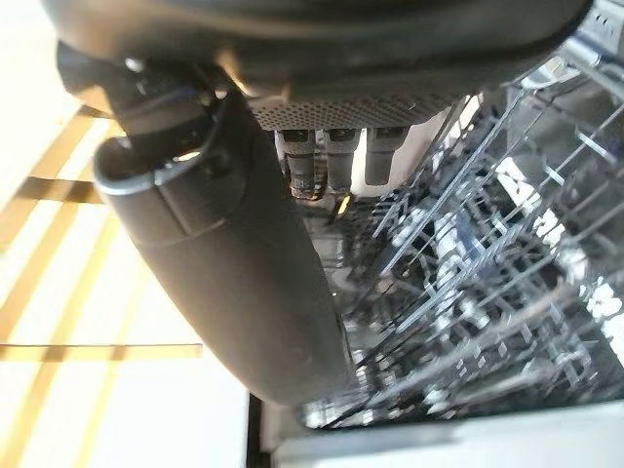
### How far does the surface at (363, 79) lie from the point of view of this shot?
4.9 centimeters

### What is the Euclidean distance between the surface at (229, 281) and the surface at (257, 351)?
2.8 centimeters

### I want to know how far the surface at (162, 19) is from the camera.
3.8 centimeters

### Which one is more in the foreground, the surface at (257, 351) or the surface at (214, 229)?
The surface at (214, 229)

